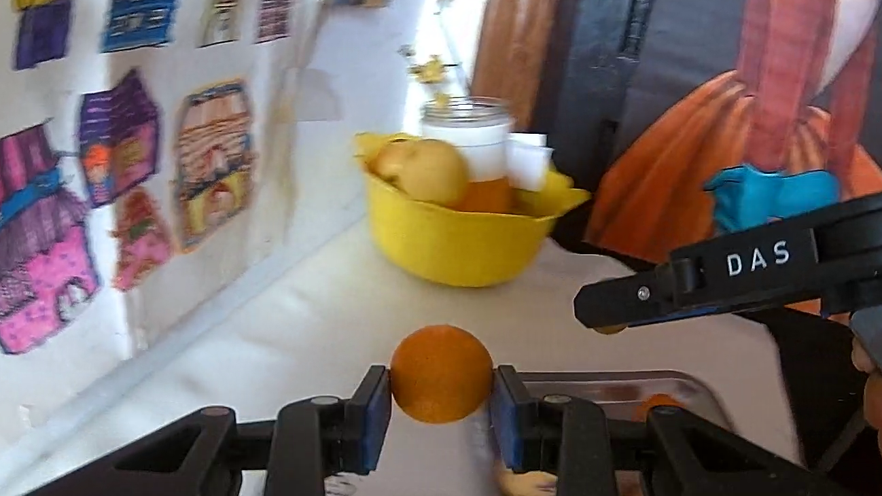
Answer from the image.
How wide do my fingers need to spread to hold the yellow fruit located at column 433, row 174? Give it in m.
around 0.054 metres
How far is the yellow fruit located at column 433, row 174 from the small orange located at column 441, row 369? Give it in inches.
around 9.9 inches
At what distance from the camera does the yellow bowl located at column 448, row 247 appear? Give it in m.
around 0.417 metres
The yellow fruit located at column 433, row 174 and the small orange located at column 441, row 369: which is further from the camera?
the yellow fruit
